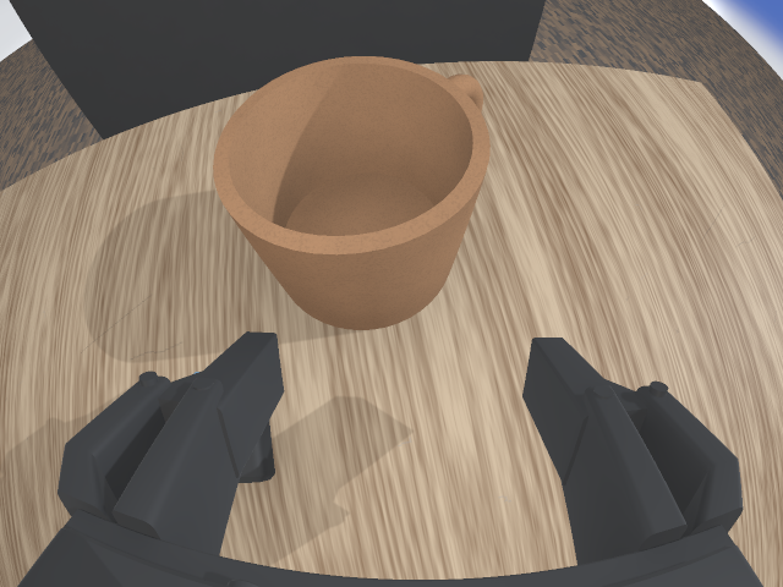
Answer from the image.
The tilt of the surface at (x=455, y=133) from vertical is 1°.
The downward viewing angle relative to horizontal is 68°.
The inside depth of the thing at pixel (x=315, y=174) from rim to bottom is 0.059 m.
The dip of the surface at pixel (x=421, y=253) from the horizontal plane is 89°.
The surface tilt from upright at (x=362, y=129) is 2°.
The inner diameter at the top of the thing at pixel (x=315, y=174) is 0.070 m.
